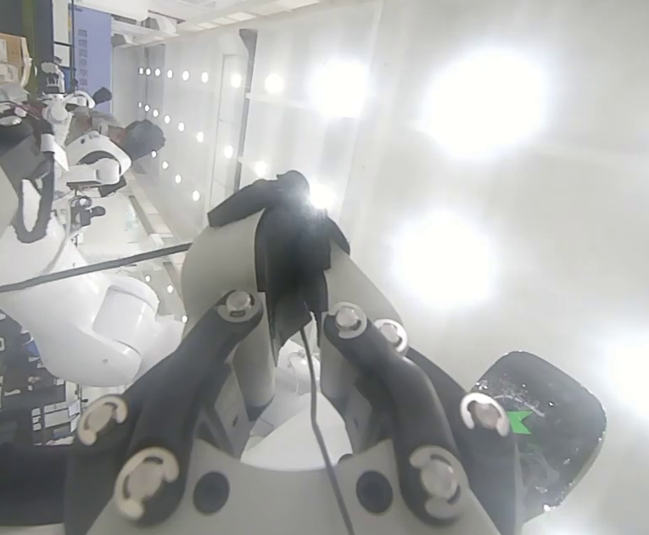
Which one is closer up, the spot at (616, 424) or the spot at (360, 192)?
the spot at (616, 424)
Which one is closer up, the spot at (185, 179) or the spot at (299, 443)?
the spot at (299, 443)
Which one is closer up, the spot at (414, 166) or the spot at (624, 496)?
the spot at (624, 496)
